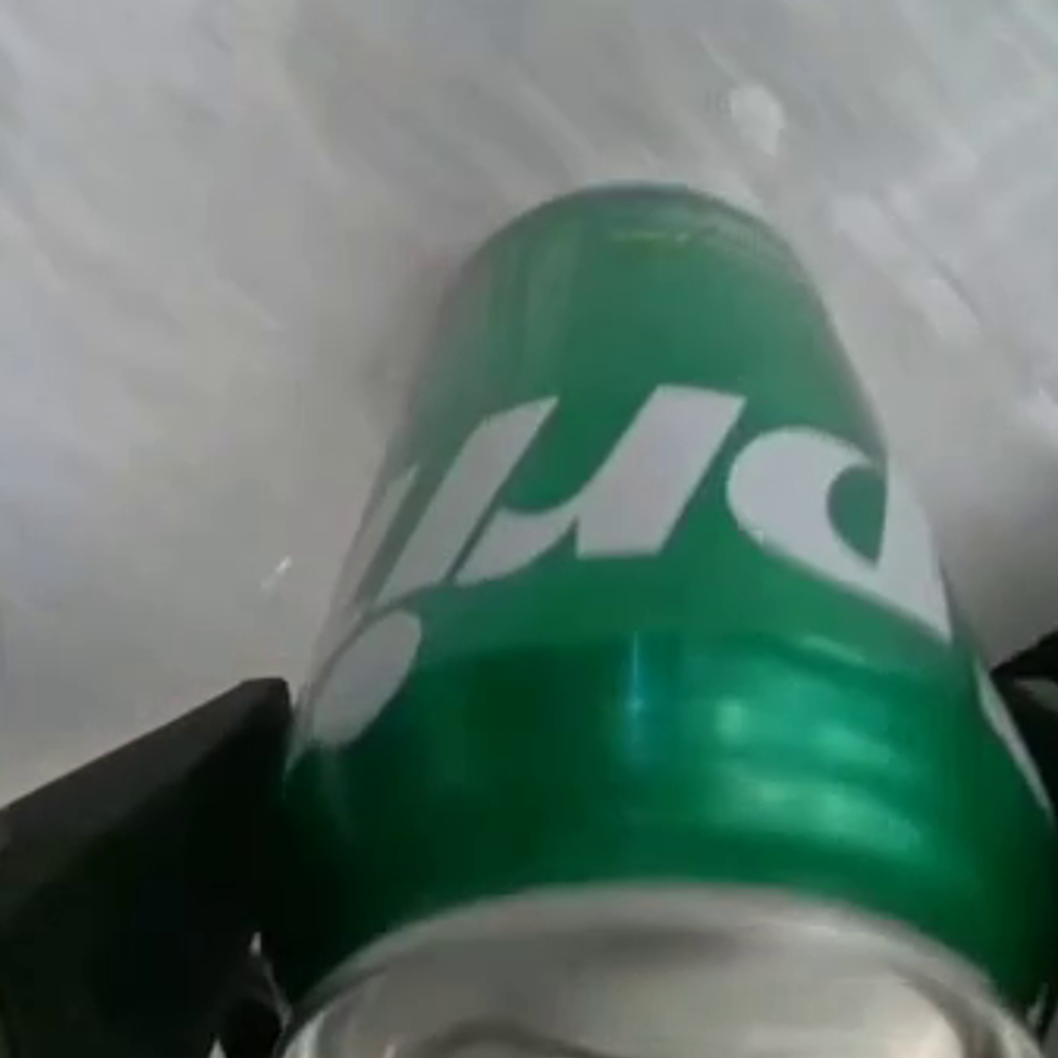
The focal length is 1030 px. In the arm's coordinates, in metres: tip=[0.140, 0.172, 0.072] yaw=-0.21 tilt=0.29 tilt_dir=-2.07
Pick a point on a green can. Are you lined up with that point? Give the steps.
Green can: pixel (667, 805)
Going straight down, the gripper lands at: (662, 361)
Gap right in the picture ≈ 0.000 m
Gap up in the picture ≈ 0.025 m (measured in the arm's xy plane; from this camera angle, the point appears below the landing spot)
Picture right, in the arm's axes = (cos(yaw), sin(yaw)) = (cos(-0.21), sin(-0.21)) = (0.978, -0.208)
Picture up, in the arm's axes = (-sin(yaw), cos(yaw)) = (0.208, 0.978)
Move = gap right * picture right + gap up * picture up = 0.000 * (0.978, -0.208) + 0.025 * (0.208, 0.978) = (0.005, 0.024) m
Goal = tip + move = (0.140, 0.172) + (0.005, 0.024) = (0.145, 0.196) m
Length of the move = sqrt(0.005^2 + 0.024^2) = 0.025 m
Lined up (within 0.02 m)? 0.025 >= 0.02, so no
